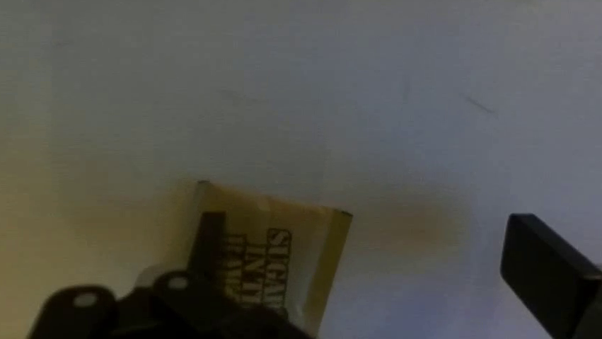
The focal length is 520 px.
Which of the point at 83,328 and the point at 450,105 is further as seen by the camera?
the point at 450,105

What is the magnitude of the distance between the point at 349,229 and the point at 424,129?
3.9 centimetres

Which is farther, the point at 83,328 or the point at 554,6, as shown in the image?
the point at 554,6

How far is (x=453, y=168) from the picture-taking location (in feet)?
0.535

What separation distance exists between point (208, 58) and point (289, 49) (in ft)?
0.079

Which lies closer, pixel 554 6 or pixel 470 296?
pixel 554 6

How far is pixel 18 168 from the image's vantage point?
0.523ft

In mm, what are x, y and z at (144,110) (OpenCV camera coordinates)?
(-48, -18, 155)

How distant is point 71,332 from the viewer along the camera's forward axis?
3.75 inches

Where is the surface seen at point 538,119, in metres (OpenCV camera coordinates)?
(0.071, -0.015, 0.160)

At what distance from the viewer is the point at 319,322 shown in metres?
0.180

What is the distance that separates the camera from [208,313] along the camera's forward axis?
0.103 meters

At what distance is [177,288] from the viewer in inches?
4.39

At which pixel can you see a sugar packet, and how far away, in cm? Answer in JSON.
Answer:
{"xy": [302, 253], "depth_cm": 17.1}

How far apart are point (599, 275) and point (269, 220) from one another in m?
0.090

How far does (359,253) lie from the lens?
17.2 cm

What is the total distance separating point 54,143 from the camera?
157 mm

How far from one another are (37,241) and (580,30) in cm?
17.9
